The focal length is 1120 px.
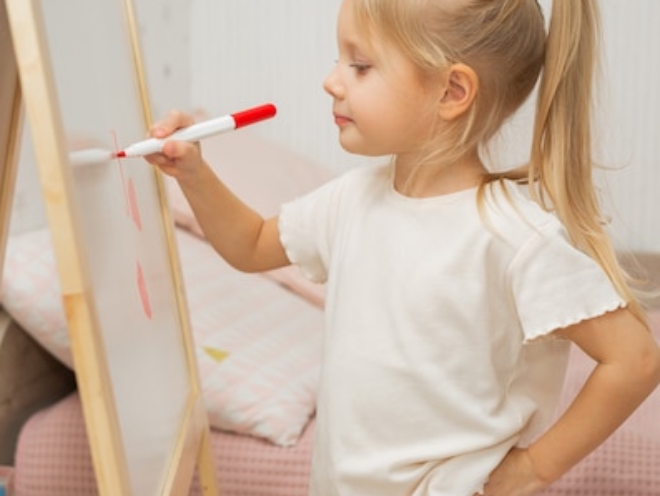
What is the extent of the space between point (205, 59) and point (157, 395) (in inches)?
69.5

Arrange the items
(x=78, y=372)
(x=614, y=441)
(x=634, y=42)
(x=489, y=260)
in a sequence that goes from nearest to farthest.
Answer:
(x=78, y=372)
(x=489, y=260)
(x=614, y=441)
(x=634, y=42)

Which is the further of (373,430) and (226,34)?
(226,34)

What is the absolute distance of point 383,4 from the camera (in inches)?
40.6

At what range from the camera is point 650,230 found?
2.58m

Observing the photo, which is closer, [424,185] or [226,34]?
[424,185]

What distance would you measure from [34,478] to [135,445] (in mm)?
671

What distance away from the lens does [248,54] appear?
270 centimetres

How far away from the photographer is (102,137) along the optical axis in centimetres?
97

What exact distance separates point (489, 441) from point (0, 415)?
2.61ft

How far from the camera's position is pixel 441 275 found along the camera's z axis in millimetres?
1034

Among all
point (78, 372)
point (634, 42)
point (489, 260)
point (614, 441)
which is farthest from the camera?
point (634, 42)

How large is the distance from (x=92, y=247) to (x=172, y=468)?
0.33 m

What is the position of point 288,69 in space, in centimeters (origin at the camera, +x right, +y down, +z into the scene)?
(-10, -43, 269)

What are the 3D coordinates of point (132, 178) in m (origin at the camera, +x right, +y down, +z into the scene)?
(-0.20, -0.07, 1.13)

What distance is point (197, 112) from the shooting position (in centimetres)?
240

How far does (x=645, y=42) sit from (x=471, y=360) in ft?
5.52

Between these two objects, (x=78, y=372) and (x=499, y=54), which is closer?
(x=78, y=372)

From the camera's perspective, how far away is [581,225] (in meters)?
1.08

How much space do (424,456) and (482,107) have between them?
335 mm

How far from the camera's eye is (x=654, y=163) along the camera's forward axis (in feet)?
8.39

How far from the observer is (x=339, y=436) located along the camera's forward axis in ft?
3.58

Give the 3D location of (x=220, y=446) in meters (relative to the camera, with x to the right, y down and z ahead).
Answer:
(-0.15, 0.27, 1.51)
